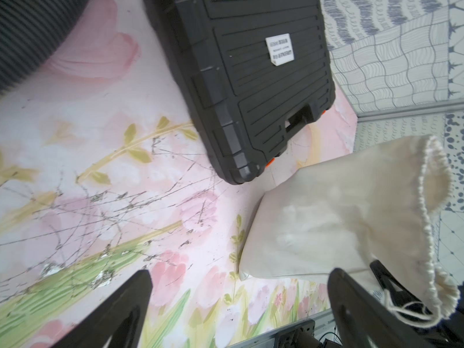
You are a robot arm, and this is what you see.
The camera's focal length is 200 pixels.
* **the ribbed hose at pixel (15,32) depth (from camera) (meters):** 0.153
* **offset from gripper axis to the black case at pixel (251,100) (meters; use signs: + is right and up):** [0.018, 0.044]
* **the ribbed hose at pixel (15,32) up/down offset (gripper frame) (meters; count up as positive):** 0.109
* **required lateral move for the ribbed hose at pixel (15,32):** left
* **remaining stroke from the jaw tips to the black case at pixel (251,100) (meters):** 0.228
